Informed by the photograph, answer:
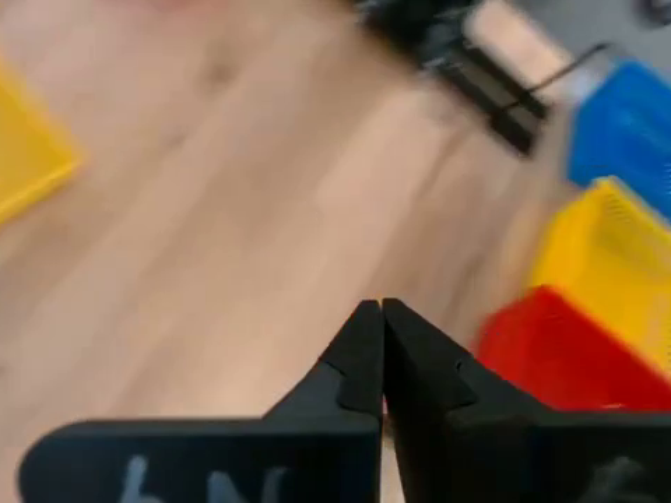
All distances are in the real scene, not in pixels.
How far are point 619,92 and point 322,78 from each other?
31.3 cm

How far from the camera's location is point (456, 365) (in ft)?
0.235

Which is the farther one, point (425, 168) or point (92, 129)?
point (425, 168)

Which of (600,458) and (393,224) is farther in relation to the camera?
(393,224)

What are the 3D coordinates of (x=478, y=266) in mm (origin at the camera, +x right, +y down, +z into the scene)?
(175, 18, 550)

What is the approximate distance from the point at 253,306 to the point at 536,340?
0.254 metres

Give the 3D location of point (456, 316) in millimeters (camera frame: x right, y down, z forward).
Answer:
(140, 75, 522)

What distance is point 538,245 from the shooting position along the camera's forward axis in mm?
390

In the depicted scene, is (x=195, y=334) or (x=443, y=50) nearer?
(x=195, y=334)

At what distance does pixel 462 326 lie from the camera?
1.713 feet

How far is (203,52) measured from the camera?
477 millimetres

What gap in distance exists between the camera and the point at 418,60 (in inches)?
22.00

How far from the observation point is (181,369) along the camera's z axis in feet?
1.323

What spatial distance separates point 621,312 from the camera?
411 millimetres

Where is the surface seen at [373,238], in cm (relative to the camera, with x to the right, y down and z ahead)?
(4.3, -1.5, 50.4)

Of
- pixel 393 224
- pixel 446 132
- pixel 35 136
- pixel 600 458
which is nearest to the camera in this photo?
pixel 600 458

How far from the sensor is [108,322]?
0.390m

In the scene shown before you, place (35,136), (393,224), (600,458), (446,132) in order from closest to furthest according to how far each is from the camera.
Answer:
(600,458), (35,136), (393,224), (446,132)

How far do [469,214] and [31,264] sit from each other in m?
0.466

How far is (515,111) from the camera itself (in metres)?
0.613

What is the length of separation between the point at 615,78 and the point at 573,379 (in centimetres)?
29.1

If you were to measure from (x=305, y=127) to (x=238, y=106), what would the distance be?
0.249ft

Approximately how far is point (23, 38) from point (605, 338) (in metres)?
0.565
